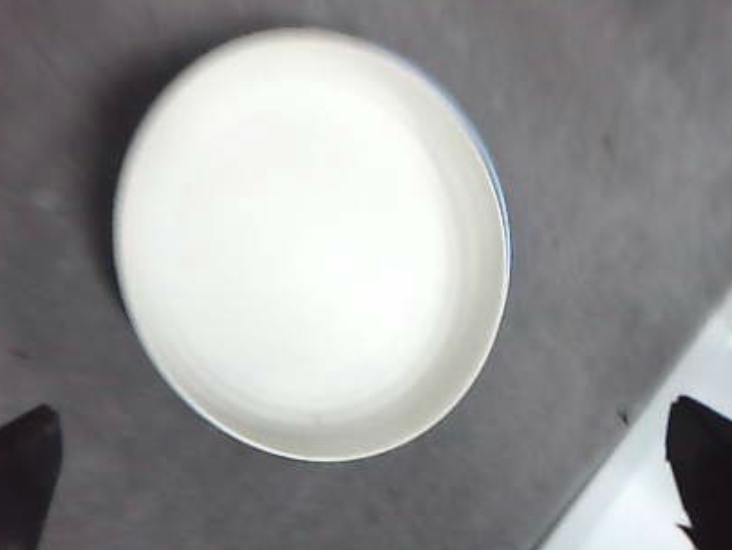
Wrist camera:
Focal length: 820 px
- tool tip to the white plate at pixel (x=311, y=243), distance please
- about 29.2 centimeters
